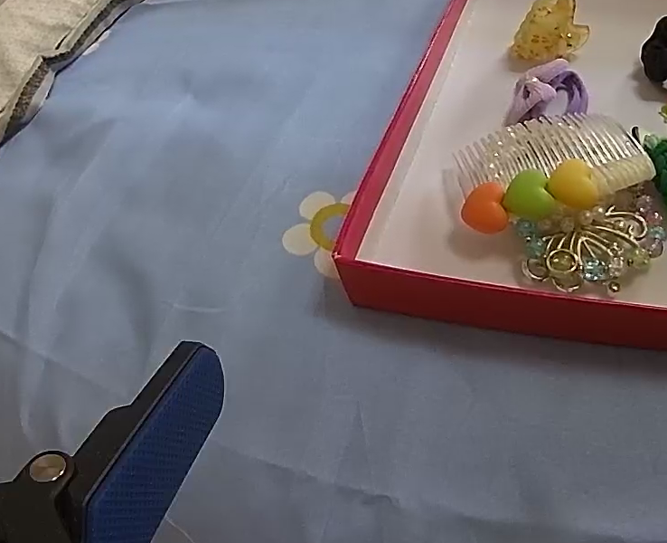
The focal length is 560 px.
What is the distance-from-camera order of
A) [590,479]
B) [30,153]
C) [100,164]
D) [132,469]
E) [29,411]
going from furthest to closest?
[30,153] > [100,164] > [29,411] > [590,479] > [132,469]

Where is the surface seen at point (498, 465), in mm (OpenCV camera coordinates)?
(49, 63, 166)

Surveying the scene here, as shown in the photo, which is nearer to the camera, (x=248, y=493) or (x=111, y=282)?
(x=248, y=493)

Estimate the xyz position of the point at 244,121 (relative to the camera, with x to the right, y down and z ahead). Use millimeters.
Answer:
(-50, -79, 295)

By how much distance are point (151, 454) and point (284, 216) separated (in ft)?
0.54

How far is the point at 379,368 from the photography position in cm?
19.5

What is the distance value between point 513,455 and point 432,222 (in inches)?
3.99

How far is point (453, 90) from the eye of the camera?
275 mm

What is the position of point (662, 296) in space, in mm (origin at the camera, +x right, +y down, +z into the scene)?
(121, 13, 182)

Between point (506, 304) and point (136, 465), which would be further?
point (506, 304)

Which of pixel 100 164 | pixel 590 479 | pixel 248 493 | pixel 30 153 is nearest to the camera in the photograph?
pixel 590 479

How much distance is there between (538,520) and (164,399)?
11.9 centimetres

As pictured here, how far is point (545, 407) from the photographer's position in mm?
171

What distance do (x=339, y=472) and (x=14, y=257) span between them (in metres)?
0.21

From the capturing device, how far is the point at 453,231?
0.22m

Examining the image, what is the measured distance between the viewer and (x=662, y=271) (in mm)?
188

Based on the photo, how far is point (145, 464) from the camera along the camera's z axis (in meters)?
0.09

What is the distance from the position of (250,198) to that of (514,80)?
0.15 metres

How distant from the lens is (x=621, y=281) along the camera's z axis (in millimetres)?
190

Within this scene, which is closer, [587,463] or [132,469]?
[132,469]

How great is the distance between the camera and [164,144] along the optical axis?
0.30 meters

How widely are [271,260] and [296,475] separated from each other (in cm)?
9.0

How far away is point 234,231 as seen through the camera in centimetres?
24.6
